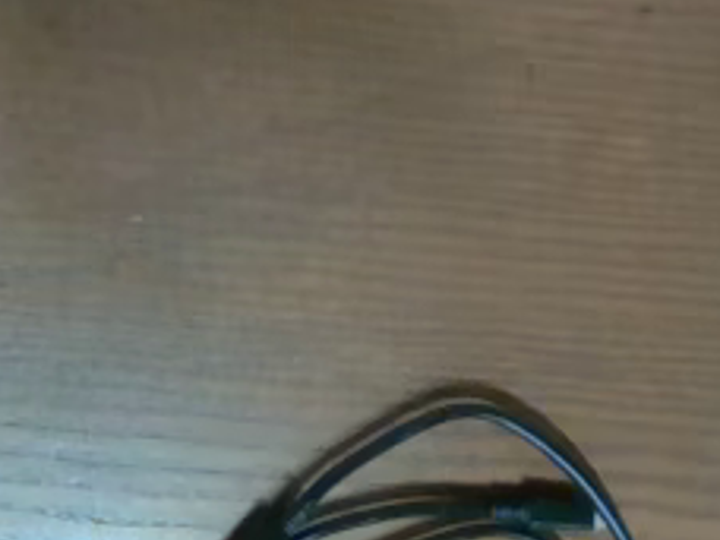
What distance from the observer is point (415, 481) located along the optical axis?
0.970ft

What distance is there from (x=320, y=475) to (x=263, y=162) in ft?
0.288

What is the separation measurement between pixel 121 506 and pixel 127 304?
55 millimetres

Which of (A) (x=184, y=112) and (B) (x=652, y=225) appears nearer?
(A) (x=184, y=112)

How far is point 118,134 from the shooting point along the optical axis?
26.5 centimetres

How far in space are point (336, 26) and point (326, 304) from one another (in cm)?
7.4

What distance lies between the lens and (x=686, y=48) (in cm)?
31.6

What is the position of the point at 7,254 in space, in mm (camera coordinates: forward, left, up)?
(257, 91, 4)

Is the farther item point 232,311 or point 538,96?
point 538,96

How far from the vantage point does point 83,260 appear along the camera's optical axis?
26.3cm

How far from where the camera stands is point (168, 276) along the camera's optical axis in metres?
0.271

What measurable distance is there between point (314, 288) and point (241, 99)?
0.054 metres

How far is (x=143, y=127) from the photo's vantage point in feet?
0.876

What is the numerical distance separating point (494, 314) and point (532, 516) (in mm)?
60

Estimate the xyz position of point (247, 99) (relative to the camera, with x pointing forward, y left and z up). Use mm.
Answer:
(276, 31, 44)

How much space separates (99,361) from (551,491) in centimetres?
13.8

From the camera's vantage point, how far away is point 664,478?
32.1 cm

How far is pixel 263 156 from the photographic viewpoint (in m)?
0.277

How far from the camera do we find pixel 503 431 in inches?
11.95

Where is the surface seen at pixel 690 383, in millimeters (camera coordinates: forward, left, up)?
(322, -96, -35)
